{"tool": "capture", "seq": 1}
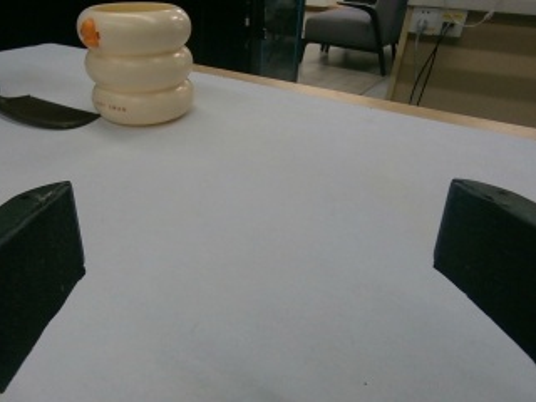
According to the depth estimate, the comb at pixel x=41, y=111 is 0.36 m from the camera.
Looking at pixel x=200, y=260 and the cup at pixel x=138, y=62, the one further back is the cup at pixel x=138, y=62.
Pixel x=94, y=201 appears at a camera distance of 0.24 m.
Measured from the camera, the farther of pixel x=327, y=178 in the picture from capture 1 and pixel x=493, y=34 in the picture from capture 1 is pixel x=493, y=34 in the picture from capture 1.
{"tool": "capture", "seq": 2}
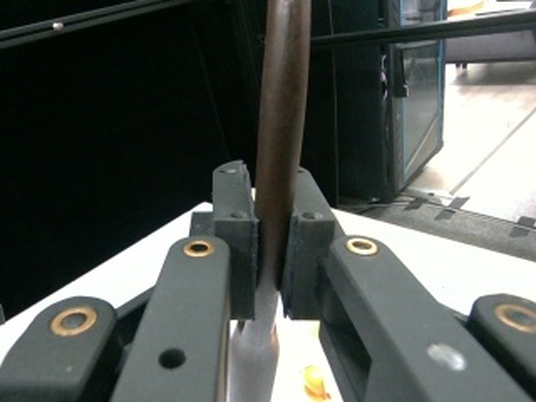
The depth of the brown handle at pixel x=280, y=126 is 0.08 m.
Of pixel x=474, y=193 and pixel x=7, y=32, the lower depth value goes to pixel x=7, y=32.
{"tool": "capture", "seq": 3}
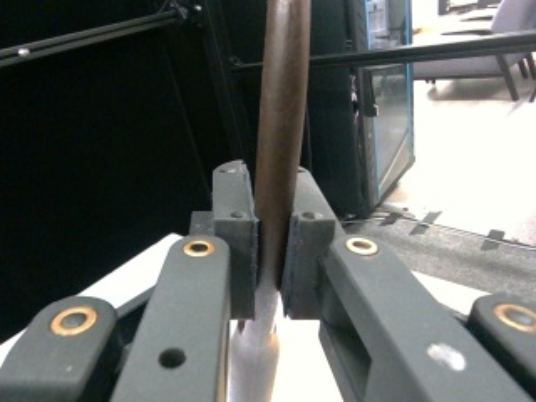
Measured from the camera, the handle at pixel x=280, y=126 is 0.08 m away.
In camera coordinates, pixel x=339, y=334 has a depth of 0.08 m.
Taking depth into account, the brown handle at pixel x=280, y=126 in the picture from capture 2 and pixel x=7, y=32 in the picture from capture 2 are 1.09 m apart.
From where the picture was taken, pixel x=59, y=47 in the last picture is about 0.93 m away.
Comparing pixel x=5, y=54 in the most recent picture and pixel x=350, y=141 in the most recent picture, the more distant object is pixel x=350, y=141 in the most recent picture.
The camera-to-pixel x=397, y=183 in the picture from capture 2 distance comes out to 1.66 m.
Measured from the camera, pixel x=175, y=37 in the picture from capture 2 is 1.20 m away.
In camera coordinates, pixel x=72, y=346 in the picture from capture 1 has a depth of 0.15 m.
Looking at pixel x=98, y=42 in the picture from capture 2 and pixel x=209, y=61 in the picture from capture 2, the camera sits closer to pixel x=98, y=42 in the picture from capture 2.
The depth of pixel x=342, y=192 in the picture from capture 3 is 1.62 m.
